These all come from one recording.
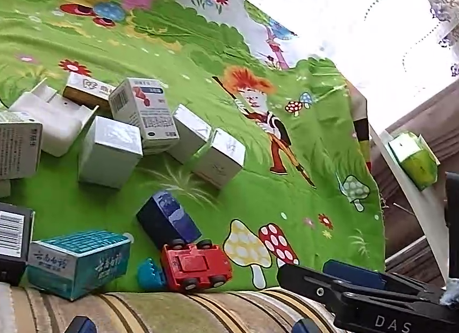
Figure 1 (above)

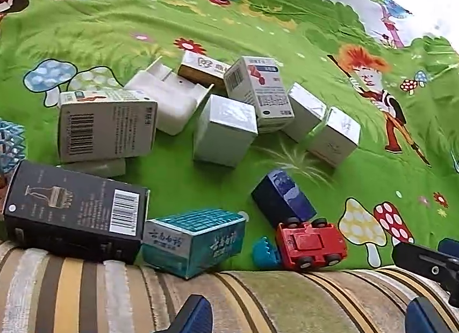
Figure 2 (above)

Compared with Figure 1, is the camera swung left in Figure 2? yes
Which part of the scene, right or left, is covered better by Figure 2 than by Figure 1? left
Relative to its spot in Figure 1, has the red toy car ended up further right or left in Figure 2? right
